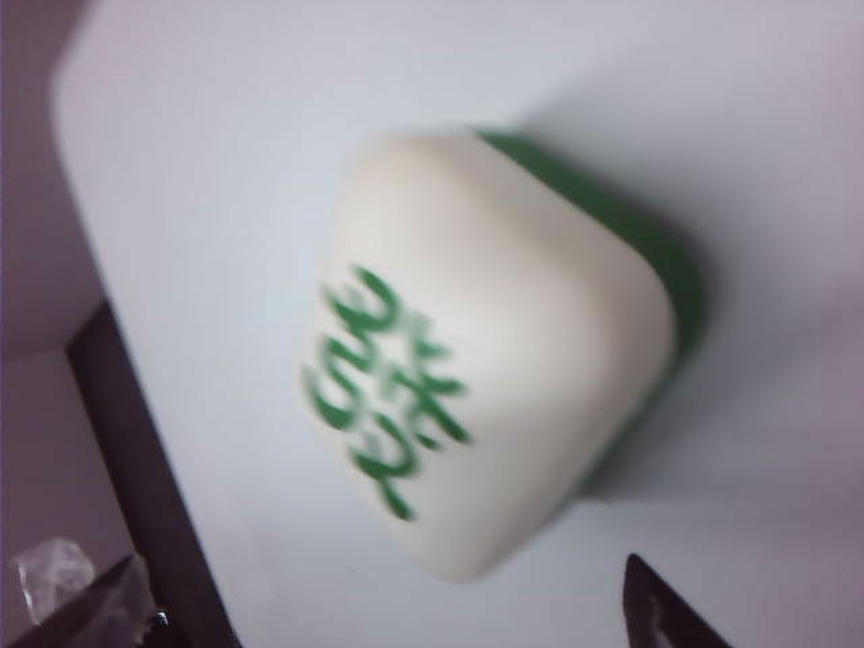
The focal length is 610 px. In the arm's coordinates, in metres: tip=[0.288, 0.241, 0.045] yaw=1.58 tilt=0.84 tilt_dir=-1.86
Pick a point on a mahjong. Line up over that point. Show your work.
Mahjong: at (486, 351)
Where the gripper would land: (562, 458)
Error right in the image ≈ -0.012 m
Error up in the image ≈ 0.022 m
Image right, in the arm's axes = (cos(yaw), sin(yaw)) = (cos(1.58), sin(1.58)) = (-0.009, 1.000)
Image up, in the arm's axes = (-sin(yaw), cos(yaw)) = (-1.000, -0.009)
Move = error right · image right + error up · image up = -0.012 · (-0.009, 1.000) + 0.022 · (-1.000, -0.009) = (-0.022, -0.012) m
Target = tip + move = (0.288, 0.241) + (-0.022, -0.012) = (0.266, 0.229) m
Length of the move = √((-0.022)² + (-0.012)²) = 0.025 m
Lined up before moving (within 0.02 m)? 0.025 ≥ 0.02, so no
